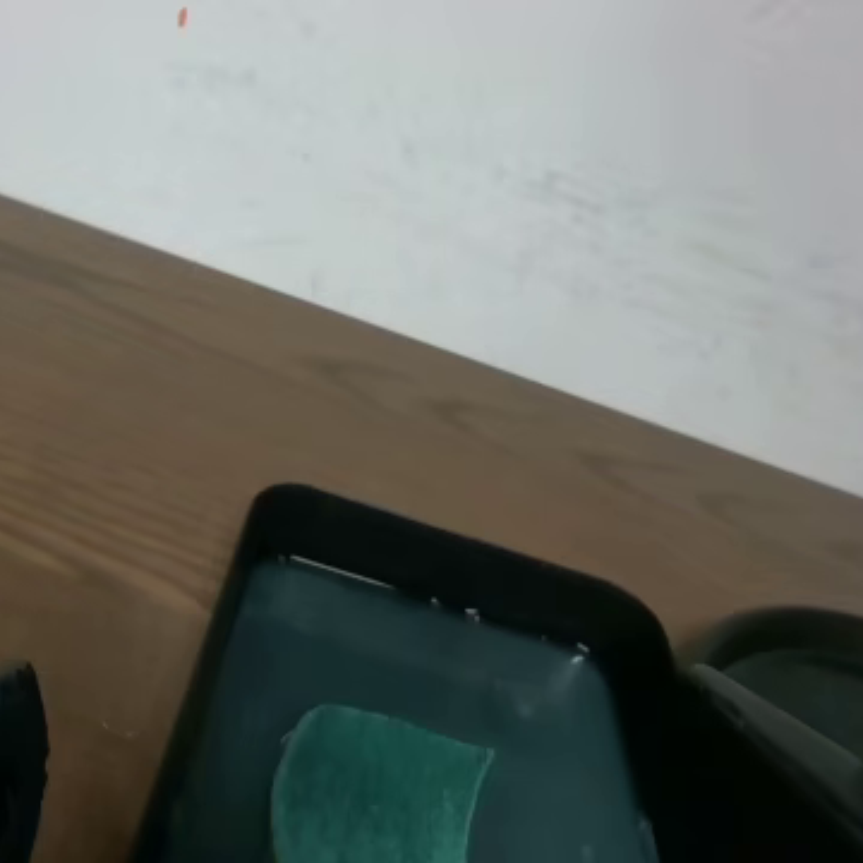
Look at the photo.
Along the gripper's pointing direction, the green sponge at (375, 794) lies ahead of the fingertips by 3.8 inches.
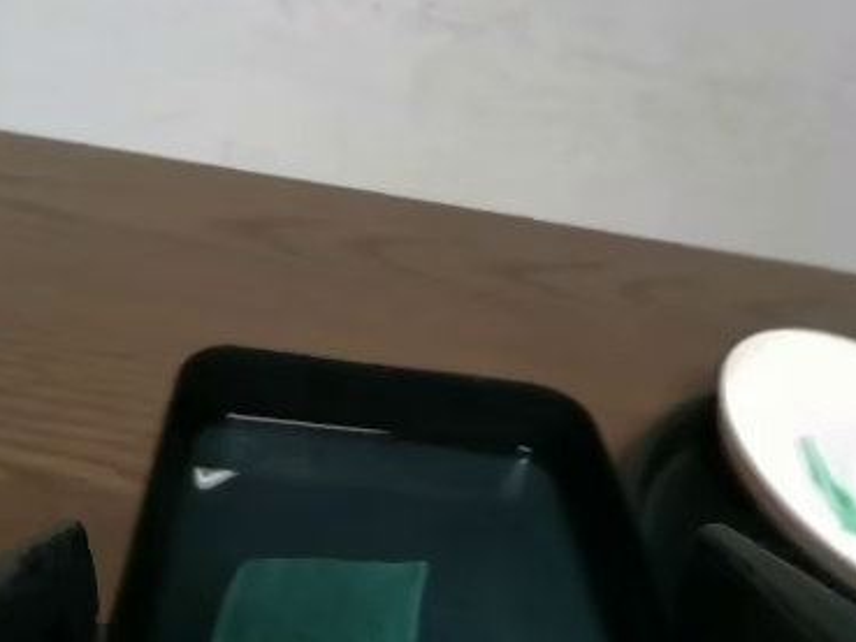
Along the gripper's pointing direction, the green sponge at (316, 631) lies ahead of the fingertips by 3.8 inches.
